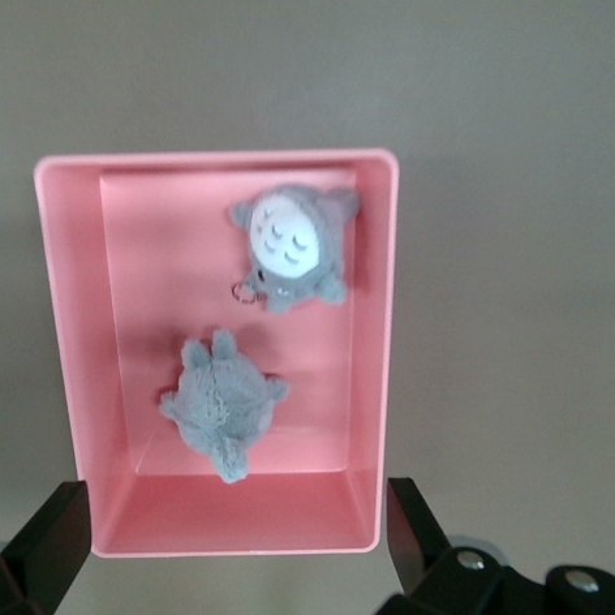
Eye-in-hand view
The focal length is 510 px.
In the direction the gripper is pointing, how far off is the grey plush toy seen at (220, 407)?
=> about 9.6 in
In the direction the gripper is pointing, how far off is the pink bin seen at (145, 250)?
=> about 11.5 in
I'm the arm. In my wrist camera, how far is the pink bin above or below where I'm pointing?
=> 2.9 in up
how much to nudge the hand left or right for the pink bin
=> 3.8 in left
